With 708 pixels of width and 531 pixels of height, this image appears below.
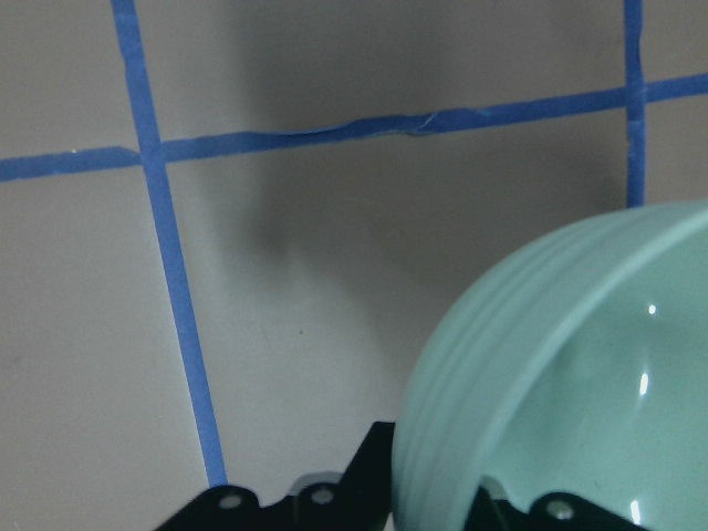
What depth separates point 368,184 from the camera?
25.5 cm

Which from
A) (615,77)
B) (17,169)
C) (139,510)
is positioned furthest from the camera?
(139,510)

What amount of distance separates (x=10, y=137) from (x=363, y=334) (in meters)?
0.19

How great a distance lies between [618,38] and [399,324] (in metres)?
0.18

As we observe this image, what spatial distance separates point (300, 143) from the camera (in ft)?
0.81

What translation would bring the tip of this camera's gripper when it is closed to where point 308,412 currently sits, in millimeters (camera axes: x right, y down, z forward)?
(-39, 21, 117)

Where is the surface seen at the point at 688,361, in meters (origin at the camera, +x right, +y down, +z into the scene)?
(0.115, 0.032, 0.177)

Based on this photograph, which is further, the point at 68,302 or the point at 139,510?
the point at 139,510

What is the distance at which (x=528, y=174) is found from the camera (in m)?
0.26

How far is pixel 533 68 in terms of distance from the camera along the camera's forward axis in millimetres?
253

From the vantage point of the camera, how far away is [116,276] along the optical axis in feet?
0.82

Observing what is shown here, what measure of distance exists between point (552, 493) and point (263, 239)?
0.18 m

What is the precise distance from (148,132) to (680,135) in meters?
0.27

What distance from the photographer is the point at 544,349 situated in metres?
0.10

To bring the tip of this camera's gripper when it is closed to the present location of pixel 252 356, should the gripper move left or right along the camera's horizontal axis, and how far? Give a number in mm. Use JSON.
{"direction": "left", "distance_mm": 67}

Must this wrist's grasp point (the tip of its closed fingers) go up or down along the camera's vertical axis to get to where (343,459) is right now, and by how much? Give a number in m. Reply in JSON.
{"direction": "down", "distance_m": 0.050}

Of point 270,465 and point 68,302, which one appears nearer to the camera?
point 68,302

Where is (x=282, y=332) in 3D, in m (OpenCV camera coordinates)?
(-0.039, 0.034, 0.267)

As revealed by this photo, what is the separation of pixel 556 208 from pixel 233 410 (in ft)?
0.66

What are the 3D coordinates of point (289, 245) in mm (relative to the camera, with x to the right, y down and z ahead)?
(-34, -11, 257)

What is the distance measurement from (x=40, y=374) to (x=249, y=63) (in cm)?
18.5

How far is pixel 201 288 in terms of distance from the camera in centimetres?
25.7

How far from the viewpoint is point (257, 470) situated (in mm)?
281

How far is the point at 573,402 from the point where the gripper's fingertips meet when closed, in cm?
7.0

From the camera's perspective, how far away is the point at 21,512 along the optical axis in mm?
271

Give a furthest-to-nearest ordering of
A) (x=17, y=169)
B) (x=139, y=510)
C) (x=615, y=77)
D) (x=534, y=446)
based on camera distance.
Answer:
(x=139, y=510), (x=615, y=77), (x=17, y=169), (x=534, y=446)
